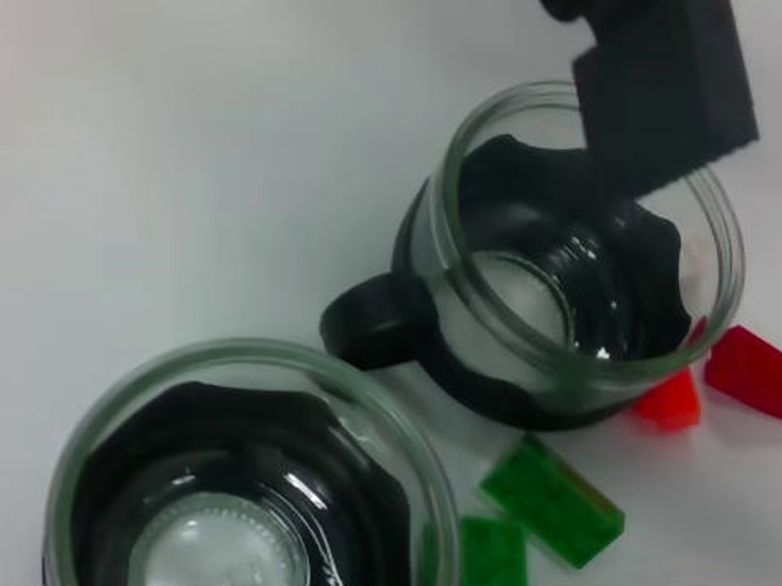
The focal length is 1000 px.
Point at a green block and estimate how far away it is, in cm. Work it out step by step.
Position in the image: (535, 485)
Endpoints: (504, 461), (607, 547)
Size in the image = √((607 − 504)² + (547 − 461)²) = 134 px
True size ≈ 3.2 cm
Depth = focal length × true size / size in the image = 1000 × 3.2 / 134 = 23.9 cm
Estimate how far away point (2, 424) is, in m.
0.222
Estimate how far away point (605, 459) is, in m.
0.262
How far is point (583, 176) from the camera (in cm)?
25.7
